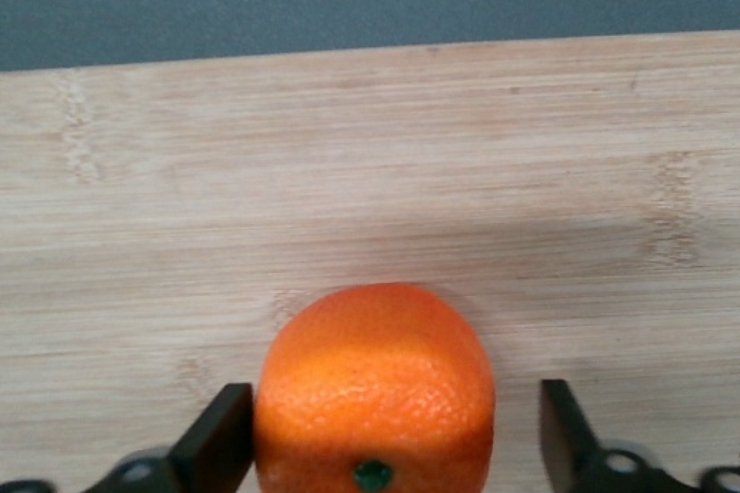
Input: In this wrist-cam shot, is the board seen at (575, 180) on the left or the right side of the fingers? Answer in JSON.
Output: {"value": "right"}
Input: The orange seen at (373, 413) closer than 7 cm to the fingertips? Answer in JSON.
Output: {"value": true}
